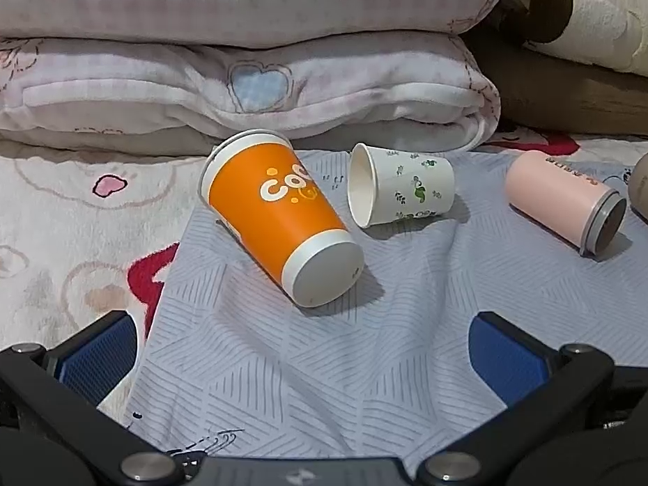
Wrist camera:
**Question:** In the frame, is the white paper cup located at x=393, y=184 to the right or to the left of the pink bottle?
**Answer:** left

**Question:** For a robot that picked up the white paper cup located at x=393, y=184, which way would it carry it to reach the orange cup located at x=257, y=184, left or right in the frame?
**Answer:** left

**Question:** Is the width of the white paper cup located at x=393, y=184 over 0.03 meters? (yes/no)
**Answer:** yes

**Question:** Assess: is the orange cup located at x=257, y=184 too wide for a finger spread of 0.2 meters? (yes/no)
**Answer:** no

